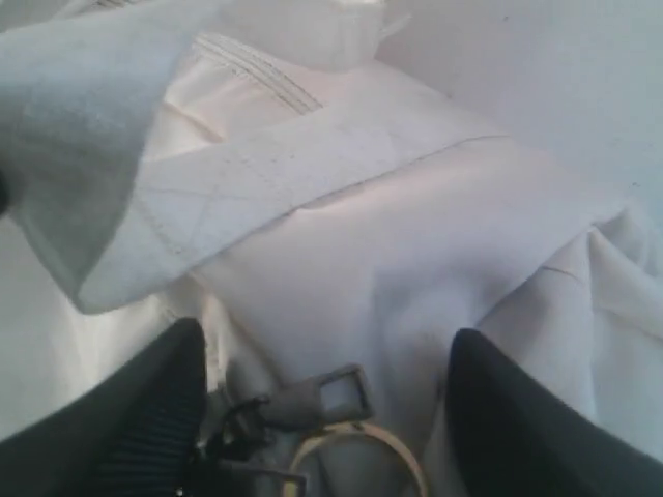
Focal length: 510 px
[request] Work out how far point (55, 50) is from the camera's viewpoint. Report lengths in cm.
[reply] 8.7cm
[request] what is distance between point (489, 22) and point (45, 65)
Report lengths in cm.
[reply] 22.0cm
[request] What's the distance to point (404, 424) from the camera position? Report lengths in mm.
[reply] 115mm
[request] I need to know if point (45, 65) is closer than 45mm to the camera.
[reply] no
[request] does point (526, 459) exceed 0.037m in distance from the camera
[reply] yes
